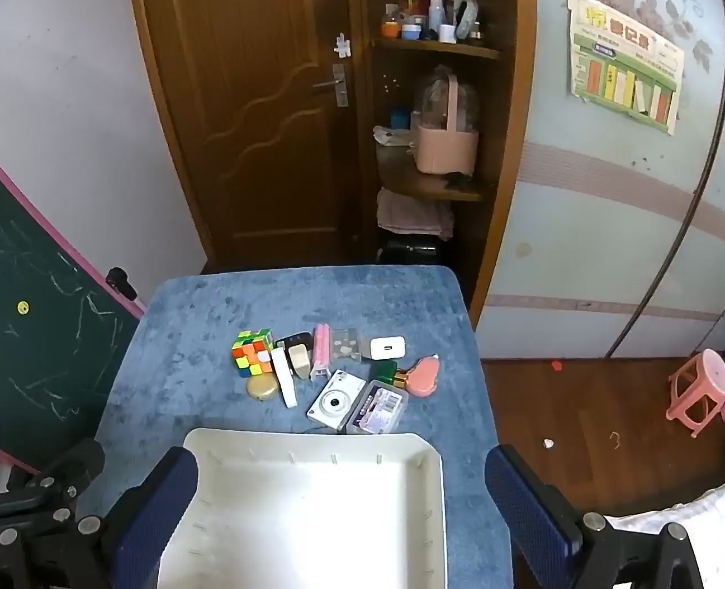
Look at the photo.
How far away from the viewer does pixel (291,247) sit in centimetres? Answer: Estimated at 171.3 centimeters.
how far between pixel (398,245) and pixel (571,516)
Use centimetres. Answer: I get 118.4 centimeters.
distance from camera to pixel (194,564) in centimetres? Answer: About 29.3 centimeters.
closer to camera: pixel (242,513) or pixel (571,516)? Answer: Going with pixel (571,516).
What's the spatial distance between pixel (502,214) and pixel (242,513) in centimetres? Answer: Around 86.3 centimeters, point to point.
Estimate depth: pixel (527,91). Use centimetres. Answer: The camera is 60.4 centimeters from pixel (527,91).
